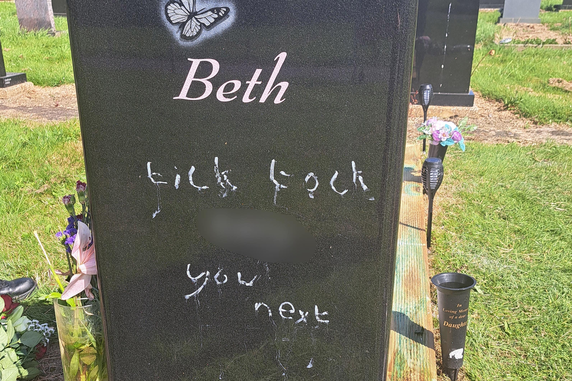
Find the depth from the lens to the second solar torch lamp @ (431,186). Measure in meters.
about 2.691 m
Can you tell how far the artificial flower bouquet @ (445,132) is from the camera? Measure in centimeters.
about 308.2 cm
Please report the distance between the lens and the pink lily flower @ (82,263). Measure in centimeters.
about 190.8 cm
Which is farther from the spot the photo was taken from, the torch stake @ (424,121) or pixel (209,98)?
the torch stake @ (424,121)
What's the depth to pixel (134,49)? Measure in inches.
about 67.0 in
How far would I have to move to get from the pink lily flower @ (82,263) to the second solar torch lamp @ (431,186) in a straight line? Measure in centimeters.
about 129.9 cm
